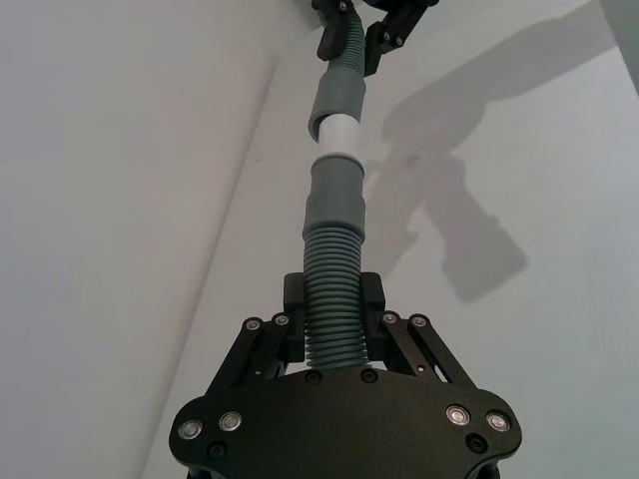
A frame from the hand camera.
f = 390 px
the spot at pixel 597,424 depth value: 0.23 metres.
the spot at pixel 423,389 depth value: 0.11 metres.
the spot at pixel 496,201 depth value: 0.37 metres.
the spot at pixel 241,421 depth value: 0.10 metres.
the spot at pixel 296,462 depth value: 0.09 metres.
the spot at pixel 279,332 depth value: 0.14 metres.
